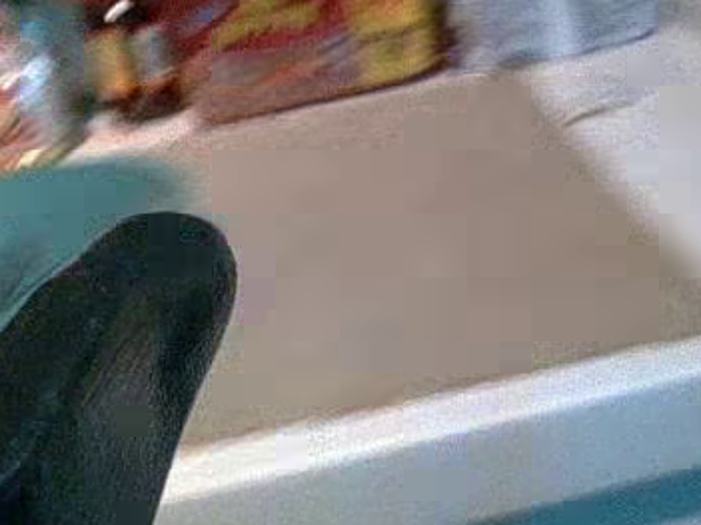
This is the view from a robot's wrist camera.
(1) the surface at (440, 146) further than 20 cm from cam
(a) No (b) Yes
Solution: b
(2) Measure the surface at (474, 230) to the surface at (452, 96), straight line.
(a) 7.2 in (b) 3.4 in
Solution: a
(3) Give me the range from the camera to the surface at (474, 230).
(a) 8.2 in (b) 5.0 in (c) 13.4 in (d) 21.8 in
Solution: c
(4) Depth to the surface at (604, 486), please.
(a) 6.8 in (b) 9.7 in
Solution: b
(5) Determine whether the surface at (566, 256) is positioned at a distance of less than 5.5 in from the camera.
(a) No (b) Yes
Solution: a
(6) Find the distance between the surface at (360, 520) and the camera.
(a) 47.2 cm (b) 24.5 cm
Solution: b
